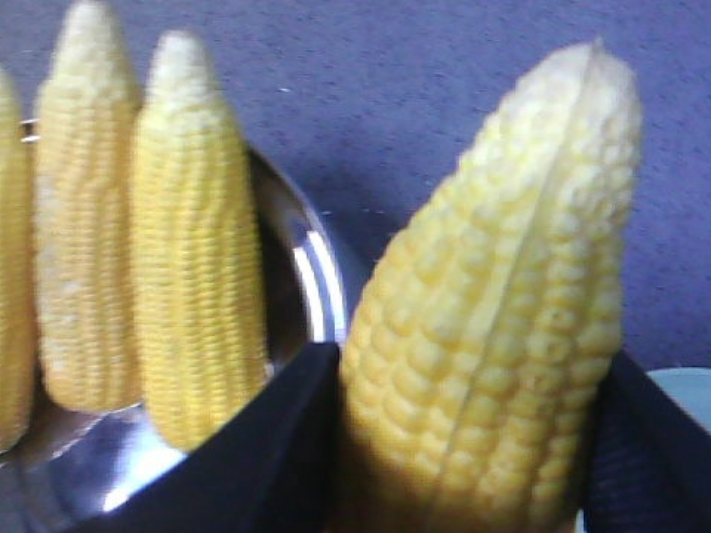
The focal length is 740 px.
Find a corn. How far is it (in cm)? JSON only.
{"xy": [485, 336], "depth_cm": 9.4}
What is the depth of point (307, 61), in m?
0.499
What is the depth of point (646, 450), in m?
0.086
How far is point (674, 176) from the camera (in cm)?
44.8
